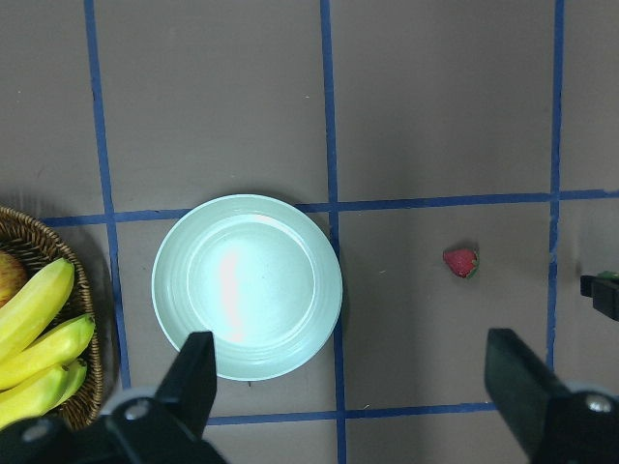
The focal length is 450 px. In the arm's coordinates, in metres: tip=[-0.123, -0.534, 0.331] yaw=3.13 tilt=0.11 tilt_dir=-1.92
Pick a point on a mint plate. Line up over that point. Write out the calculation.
Mint plate: pixel (246, 285)
Going straight down, the gripper lands at: (324, 238)
Offset right in the picture ≈ -0.085 m
Offset up in the picture ≈ -0.052 m
Picture right, in the arm's axes = (cos(yaw), sin(yaw)) = (cos(3.13), sin(3.13)) = (-1.000, 0.012)
Picture up, in the arm's axes = (-sin(yaw), cos(yaw)) = (-0.012, -1.000)
Move = offset right × picture right + offset up × picture up = -0.085 × (-1.000, 0.012) + (-0.052) × (-0.012, -1.000) = (0.086, 0.051) m
Goal = tip + move = (-0.123, -0.534) + (0.086, 0.051) = (-0.037, -0.483) m
Length of the move = √(0.086² + 0.051²) = 0.100 m
Lined up to begin with (within 0.02 m)? 0.100 ≥ 0.02, so no
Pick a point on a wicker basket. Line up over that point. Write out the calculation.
Wicker basket: pixel (48, 240)
Going straight down, the gripper lands at: (324, 238)
Offset right in the picture ≈ -0.279 m
Offset up in the picture ≈ 0.005 m
Picture right, in the arm's axes = (cos(yaw), sin(yaw)) = (cos(3.13), sin(3.13)) = (-1.000, 0.012)
Picture up, in the arm's axes = (-sin(yaw), cos(yaw)) = (-0.012, -1.000)
Move = offset right × picture right + offset up × picture up = -0.279 × (-1.000, 0.012) + 0.005 × (-0.012, -1.000) = (0.279, -0.008) m
Goal = tip + move = (-0.123, -0.534) + (0.279, -0.008) = (0.156, -0.542) m
Length of the move = √(0.279² + (-0.008)²) = 0.279 m
Lined up to begin with (within 0.02 m)? 0.279 ≥ 0.02, so no
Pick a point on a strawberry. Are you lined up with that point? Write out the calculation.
Strawberry: pixel (461, 261)
Going straight down, the gripper lands at: (324, 238)
Offset right in the picture ≈ 0.141 m
Offset up in the picture ≈ -0.027 m
Picture right, in the arm's axes = (cos(yaw), sin(yaw)) = (cos(3.13), sin(3.13)) = (-1.000, 0.012)
Picture up, in the arm's axes = (-sin(yaw), cos(yaw)) = (-0.012, -1.000)
Move = offset right × picture right + offset up × picture up = 0.141 × (-1.000, 0.012) + (-0.027) × (-0.012, -1.000) = (-0.141, 0.029) m
Goal = tip + move = (-0.123, -0.534) + (-0.141, 0.029) = (-0.264, -0.505) m
Length of the move = √((-0.141)² + 0.029²) = 0.144 m
Lined up (within 0.02 m)? 0.144 ≥ 0.02, so no
